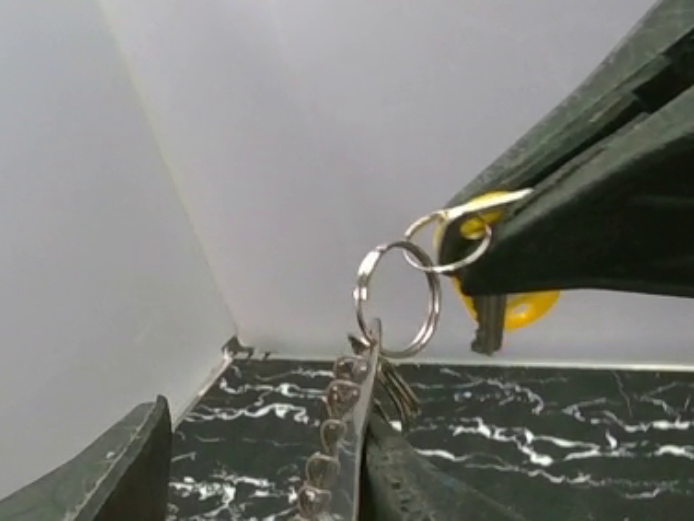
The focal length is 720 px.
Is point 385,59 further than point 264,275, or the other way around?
point 264,275

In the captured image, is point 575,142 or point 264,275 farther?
point 264,275

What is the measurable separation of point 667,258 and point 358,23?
0.609 m

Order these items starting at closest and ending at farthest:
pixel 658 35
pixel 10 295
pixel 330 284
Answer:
pixel 658 35, pixel 10 295, pixel 330 284

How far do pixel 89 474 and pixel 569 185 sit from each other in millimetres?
103

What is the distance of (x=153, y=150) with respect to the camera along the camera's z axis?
930 millimetres

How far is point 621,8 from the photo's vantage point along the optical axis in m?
0.623

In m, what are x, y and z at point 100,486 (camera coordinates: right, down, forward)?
(-0.033, 0.030, 0.091)

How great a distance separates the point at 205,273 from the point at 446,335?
0.350 meters

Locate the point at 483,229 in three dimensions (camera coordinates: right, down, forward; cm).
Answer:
(2.8, -0.6, 15.5)

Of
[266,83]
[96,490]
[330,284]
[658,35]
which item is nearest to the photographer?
[96,490]

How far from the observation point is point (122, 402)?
867 mm

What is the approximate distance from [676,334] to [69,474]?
2.518 ft

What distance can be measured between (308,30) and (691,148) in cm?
65.5

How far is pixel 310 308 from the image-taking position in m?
0.971

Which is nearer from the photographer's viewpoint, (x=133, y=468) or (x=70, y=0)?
(x=133, y=468)

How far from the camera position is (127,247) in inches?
35.02

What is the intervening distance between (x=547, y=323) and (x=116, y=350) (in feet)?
1.669

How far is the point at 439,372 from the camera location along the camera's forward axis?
838 millimetres

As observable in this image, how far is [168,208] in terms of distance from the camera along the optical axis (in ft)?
3.114

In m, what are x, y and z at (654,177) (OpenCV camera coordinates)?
(0.057, -0.015, 0.143)

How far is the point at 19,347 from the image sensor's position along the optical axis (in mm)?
749

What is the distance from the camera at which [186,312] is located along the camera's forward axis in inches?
38.43
